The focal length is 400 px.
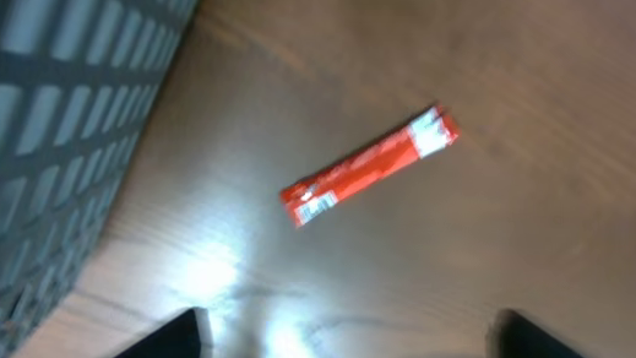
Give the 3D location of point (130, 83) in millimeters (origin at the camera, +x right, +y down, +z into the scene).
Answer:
(-102, -52, 226)

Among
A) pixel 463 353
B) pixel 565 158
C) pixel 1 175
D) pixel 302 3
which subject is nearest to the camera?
pixel 1 175

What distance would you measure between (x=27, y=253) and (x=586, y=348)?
0.478m

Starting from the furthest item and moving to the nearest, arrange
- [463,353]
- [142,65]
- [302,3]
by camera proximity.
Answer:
[463,353] → [302,3] → [142,65]

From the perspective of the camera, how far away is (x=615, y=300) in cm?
37.7

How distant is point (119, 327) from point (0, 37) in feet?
1.063

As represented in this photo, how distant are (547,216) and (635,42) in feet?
0.562

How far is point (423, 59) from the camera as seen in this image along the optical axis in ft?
1.085

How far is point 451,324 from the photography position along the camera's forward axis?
1.236ft

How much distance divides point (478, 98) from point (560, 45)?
3.34 inches

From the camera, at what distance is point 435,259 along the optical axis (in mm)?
364

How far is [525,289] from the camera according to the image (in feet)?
1.220

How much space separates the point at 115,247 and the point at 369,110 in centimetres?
24.7

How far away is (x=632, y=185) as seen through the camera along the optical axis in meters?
0.356

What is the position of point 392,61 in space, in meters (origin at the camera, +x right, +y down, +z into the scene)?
(0.063, -0.098, 0.331)

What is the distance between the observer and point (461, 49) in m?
0.330

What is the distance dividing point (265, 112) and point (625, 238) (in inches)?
14.34

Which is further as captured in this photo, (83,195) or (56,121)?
(83,195)

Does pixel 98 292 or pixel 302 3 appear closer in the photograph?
pixel 302 3

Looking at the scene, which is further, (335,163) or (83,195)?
(335,163)

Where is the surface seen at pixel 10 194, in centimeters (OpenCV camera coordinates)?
(-11.2, 0.6, 15.3)

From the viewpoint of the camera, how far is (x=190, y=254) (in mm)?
357

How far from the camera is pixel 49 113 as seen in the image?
153mm
